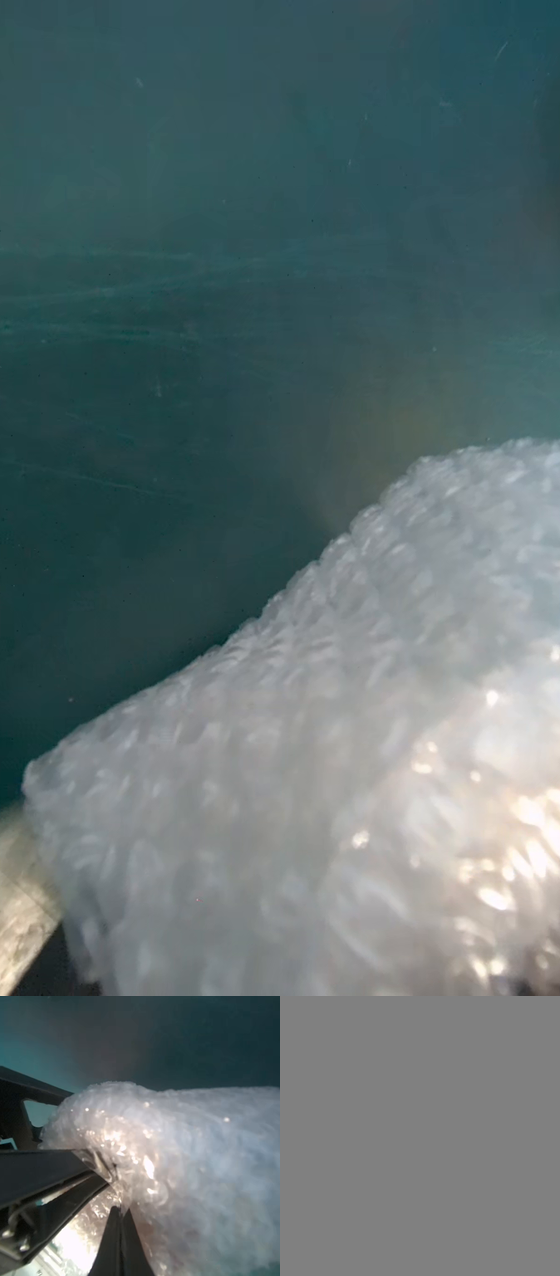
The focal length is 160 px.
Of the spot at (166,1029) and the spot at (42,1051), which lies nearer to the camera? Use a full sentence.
Comparing the spot at (166,1029) with the spot at (42,1051), the nearer to the camera is the spot at (166,1029).
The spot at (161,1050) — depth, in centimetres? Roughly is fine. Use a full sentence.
In camera coordinates, the spot at (161,1050) has a depth of 13 centimeters.
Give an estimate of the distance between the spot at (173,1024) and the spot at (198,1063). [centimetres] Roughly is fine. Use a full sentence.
The real-world distance between the spot at (173,1024) and the spot at (198,1063) is approximately 4 centimeters.
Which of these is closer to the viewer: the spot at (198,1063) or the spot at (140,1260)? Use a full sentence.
Of the spot at (198,1063) and the spot at (140,1260), the one in front from the camera's view is the spot at (140,1260).
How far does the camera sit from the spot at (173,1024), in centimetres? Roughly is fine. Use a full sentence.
In this image, the depth of the spot at (173,1024) is roughly 13 centimeters.
